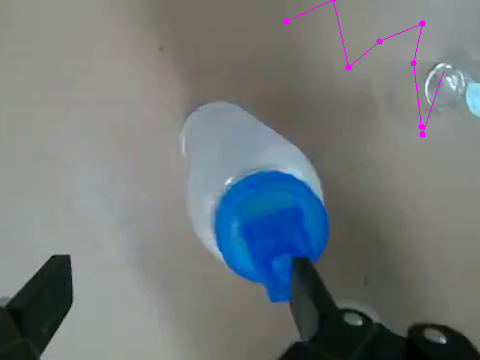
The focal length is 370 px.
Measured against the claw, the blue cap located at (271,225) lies right.
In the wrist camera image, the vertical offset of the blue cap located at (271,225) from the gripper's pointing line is 0.9 cm up.
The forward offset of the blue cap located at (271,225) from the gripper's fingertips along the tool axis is 2.2 cm.
